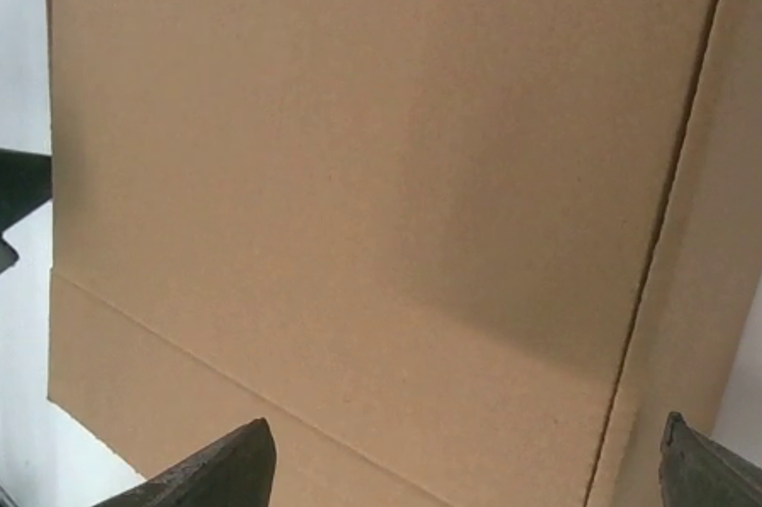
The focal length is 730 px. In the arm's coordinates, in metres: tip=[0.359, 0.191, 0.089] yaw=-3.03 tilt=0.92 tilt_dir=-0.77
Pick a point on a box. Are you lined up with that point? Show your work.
Box: pixel (423, 160)
Spot straight below the gripper: (506, 422)
Offset right in the picture ≈ -0.025 m
Offset up in the picture ≈ 0.056 m
Picture right, in the arm's axes = (cos(yaw), sin(yaw)) = (cos(-3.03), sin(-3.03)) = (-0.994, -0.111)
Picture up, in the arm's axes = (-sin(yaw), cos(yaw)) = (0.111, -0.994)
Move = offset right × picture right + offset up × picture up = -0.025 × (-0.994, -0.111) + 0.056 × (0.111, -0.994) = (0.031, -0.053) m
New position = tip + move = (0.359, 0.191) + (0.031, -0.053) = (0.390, 0.138) m
Distance to move = √(0.031² + (-0.053)²) = 0.061 m
Lined up (within 0.02 m)? 0.061 ≥ 0.02, so no
